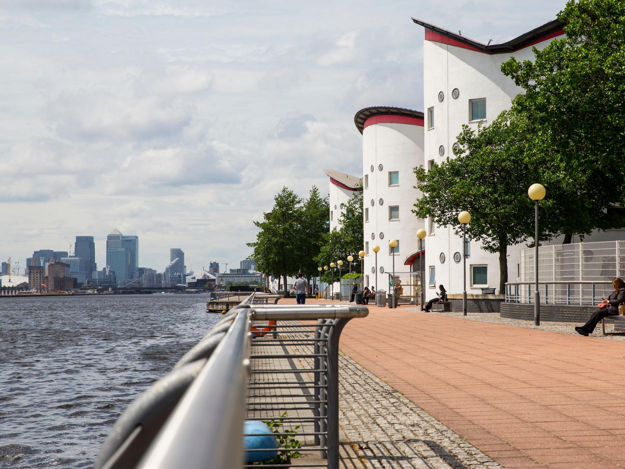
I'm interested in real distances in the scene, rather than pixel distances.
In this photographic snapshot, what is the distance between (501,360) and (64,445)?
7.43 m

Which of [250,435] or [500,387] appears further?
[500,387]

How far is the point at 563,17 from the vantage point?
25.3 m

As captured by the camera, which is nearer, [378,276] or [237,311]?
[237,311]

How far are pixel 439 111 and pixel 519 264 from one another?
1767 cm

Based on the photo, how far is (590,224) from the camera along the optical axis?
32.2 m

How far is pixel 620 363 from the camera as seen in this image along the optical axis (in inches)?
443

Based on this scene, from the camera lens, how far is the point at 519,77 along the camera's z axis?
26795mm

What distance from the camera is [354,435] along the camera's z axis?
6.56 meters

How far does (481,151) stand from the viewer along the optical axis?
34875mm

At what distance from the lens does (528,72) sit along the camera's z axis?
26333 mm

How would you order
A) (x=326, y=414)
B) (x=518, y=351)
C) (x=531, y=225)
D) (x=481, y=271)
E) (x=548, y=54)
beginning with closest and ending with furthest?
1. (x=326, y=414)
2. (x=518, y=351)
3. (x=548, y=54)
4. (x=531, y=225)
5. (x=481, y=271)

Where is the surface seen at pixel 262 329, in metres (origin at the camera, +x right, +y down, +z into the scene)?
(-0.38, 0.72, 5.49)

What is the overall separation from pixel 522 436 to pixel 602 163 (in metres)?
18.7

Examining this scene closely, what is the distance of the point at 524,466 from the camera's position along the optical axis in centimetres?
521

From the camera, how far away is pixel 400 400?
27.5 feet

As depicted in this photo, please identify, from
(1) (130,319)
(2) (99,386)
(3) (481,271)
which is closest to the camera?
(2) (99,386)

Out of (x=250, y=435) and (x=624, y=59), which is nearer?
(x=250, y=435)

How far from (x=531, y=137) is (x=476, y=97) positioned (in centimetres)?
1577

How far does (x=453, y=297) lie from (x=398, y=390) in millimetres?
29391

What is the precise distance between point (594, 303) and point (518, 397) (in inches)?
578

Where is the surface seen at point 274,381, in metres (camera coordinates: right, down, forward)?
(-0.28, 1.12, 5.47)

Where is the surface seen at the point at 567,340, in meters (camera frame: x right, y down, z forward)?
(5.71, 2.37, 15.89)
